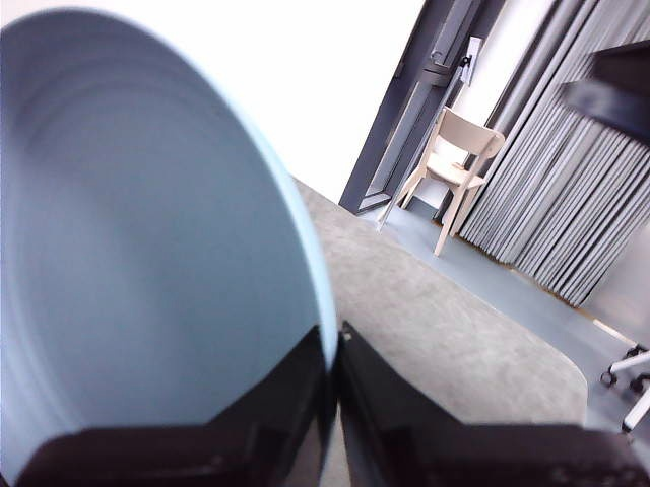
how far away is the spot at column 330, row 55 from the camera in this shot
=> 119.9 cm from the camera.
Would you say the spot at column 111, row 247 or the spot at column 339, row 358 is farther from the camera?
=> The spot at column 111, row 247, it's more distant.
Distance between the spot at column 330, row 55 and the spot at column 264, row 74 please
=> Straight line: 26.8 cm.
